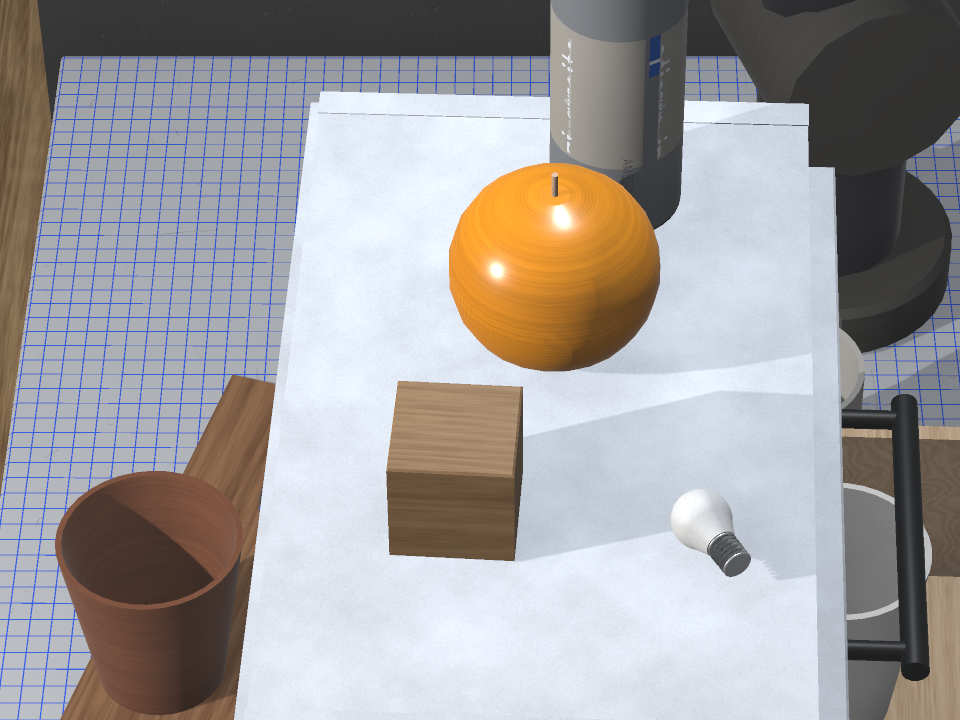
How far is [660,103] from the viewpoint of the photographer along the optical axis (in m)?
1.460

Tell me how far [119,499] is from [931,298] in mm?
474

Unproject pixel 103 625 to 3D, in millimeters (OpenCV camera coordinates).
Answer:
(-180, 127, 1802)

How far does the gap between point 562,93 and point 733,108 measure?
0.123 meters

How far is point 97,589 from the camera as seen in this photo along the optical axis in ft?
6.110

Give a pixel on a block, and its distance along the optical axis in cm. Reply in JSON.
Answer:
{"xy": [455, 470], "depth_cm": 135.5}

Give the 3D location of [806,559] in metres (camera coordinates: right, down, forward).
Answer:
(0.120, 0.073, 1.385)

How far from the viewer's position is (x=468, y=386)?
4.543 feet

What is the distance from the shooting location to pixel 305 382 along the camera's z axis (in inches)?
57.19

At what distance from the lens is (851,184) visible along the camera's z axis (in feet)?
6.498

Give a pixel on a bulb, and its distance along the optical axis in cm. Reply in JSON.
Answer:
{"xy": [709, 529], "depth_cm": 137.2}

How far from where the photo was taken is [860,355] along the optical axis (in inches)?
74.39

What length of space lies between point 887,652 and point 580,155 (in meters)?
0.228

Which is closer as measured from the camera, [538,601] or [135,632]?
[538,601]

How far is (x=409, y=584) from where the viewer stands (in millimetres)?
1378

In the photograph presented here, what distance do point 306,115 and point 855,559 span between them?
2.078 ft

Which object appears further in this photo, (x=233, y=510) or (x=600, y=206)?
(x=233, y=510)

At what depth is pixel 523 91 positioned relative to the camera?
2.191 m

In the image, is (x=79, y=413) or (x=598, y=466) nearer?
(x=598, y=466)
